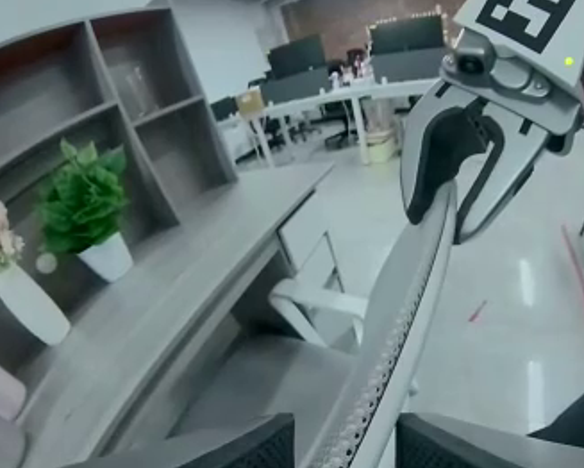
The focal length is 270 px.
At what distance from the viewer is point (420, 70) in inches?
79.03

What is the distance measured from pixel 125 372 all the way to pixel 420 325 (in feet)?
1.30

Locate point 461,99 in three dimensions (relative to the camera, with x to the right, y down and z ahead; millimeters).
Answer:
(123, -109, 176)

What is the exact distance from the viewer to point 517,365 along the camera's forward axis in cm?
67.9

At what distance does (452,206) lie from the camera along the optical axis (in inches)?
7.06

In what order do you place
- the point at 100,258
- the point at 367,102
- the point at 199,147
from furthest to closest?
the point at 367,102 → the point at 199,147 → the point at 100,258

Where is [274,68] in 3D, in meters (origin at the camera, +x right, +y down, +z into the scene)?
(-0.228, -1.760, 2.774)

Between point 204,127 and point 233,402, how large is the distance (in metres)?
0.81

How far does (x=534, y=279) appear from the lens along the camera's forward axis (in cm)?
93.8

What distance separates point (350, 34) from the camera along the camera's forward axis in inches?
169.74

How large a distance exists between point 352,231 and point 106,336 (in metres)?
1.58

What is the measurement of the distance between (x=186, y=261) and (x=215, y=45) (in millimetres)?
4585

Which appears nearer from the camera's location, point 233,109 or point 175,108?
point 175,108

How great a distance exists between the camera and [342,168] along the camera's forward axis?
2.86 m

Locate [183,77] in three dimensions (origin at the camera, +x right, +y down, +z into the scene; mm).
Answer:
(-323, -460, 754)

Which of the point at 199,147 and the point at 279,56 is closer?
the point at 199,147

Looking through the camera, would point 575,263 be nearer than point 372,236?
Yes

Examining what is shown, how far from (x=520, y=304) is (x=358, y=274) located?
822 millimetres

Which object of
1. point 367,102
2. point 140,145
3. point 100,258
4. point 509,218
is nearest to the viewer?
point 100,258

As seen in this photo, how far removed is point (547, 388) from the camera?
1.841ft

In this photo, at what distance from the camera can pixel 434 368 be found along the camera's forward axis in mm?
810

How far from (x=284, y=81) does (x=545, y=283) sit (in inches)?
110.55

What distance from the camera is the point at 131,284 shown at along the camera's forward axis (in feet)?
1.75
